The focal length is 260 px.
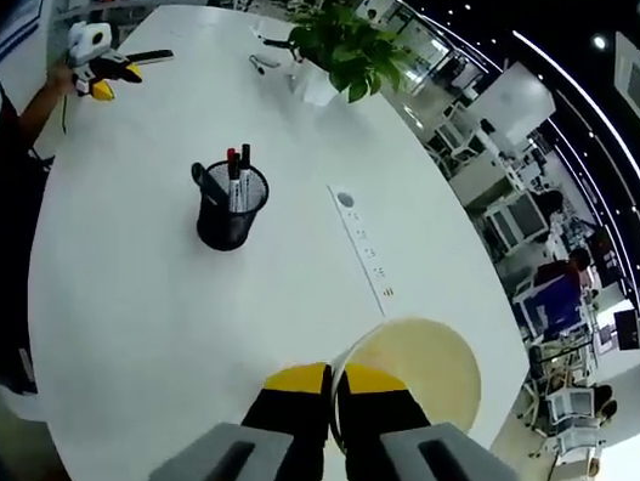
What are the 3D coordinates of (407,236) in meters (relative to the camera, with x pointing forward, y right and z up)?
(0.583, 0.207, 0.011)

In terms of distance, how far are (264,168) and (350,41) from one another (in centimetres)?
41.0

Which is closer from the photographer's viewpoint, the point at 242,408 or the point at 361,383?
the point at 361,383

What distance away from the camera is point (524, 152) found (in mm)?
3970

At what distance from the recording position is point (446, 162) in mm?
2887

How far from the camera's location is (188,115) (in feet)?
1.49

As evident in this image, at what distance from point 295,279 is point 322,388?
29.7 cm

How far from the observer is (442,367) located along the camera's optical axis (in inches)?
5.23

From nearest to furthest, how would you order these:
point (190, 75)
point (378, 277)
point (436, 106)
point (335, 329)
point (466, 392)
point (466, 392) < point (335, 329) < point (378, 277) < point (190, 75) < point (436, 106)

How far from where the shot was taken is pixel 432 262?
585 millimetres

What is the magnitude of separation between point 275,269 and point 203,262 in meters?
0.11

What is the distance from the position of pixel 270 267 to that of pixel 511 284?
9.610 ft

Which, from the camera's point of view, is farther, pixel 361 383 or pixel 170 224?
pixel 170 224

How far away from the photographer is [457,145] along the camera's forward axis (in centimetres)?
261.3

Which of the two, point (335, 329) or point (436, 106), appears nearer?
point (335, 329)

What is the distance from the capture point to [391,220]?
0.58 metres

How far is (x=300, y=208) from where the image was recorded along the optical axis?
0.47m

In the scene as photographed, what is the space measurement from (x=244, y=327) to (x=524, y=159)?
6094mm

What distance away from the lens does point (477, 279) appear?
67.1 centimetres

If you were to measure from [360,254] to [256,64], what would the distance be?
731 millimetres

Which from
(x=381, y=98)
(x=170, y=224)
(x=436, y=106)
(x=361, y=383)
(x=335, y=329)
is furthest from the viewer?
(x=436, y=106)

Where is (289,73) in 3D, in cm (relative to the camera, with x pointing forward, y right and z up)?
(77.6, -11.2, 60.1)

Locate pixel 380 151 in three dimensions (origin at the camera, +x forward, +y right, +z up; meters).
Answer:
(0.748, 0.187, 0.278)
